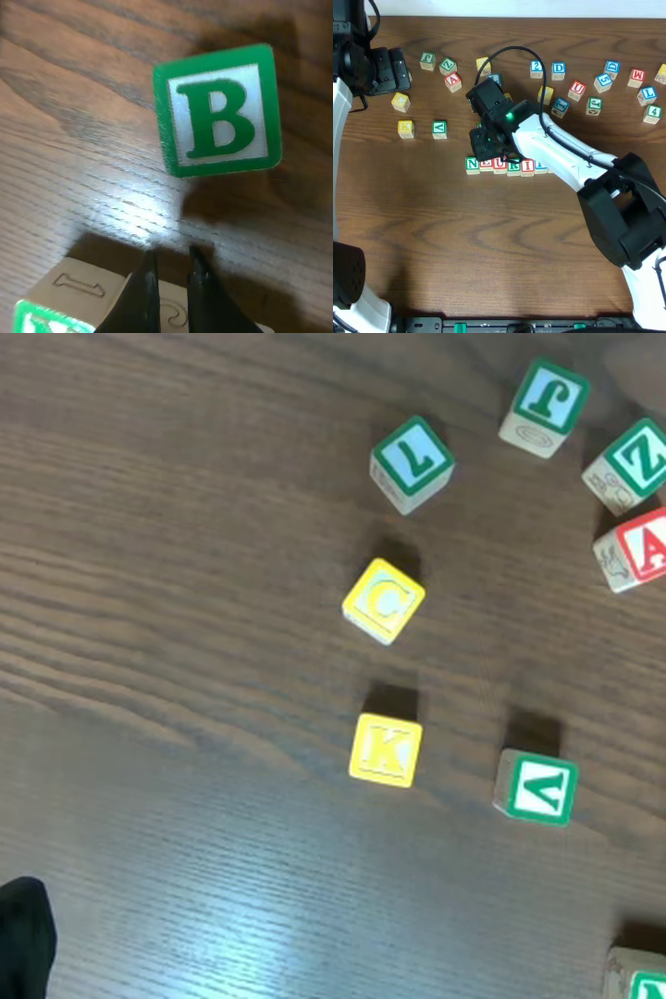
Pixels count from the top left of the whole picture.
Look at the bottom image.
My fingers vs the cube @ (645, 547): how far apart, left to right? Roughly is fine. Right: 5 inches
How far must the end effector move forward until its tips are level with the cube @ (645, 547)? Roughly is fine. Roughly 9 inches
